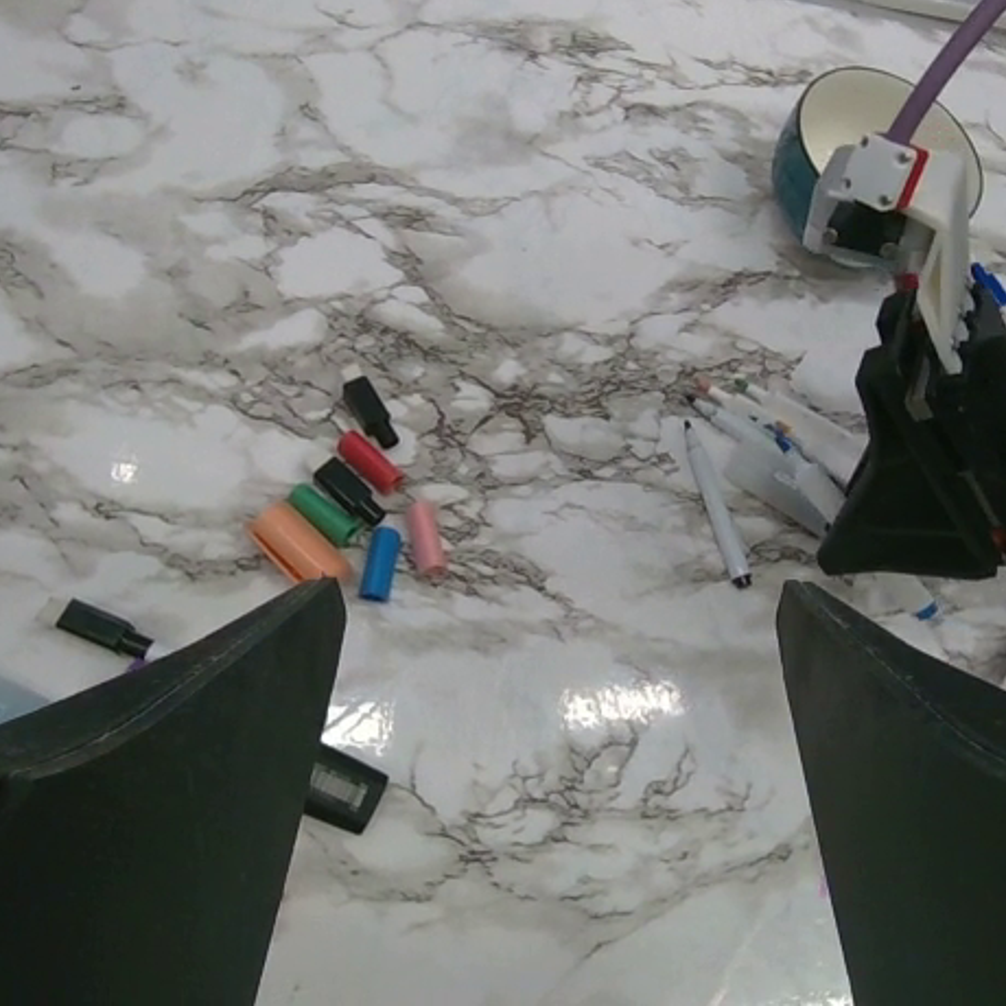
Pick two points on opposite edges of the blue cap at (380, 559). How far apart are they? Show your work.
Real size ≈ 3.1 cm
Edge pixels: (371, 600), (388, 528)
Size in pixels = sqrt((388 - 371)^2 + (600 - 528)^2) = 74 px
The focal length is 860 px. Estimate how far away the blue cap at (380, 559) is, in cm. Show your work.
Depth = focal length * real size / size in pixels = 860 * 3.1 / 74 = 36.0 cm
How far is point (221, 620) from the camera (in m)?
0.34
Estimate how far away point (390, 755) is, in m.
0.34
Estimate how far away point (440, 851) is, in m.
0.33
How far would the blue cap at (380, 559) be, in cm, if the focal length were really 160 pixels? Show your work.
Depth = focal length * real size / size in pixels = 160 * 3.1 / 74 = 6.7 cm
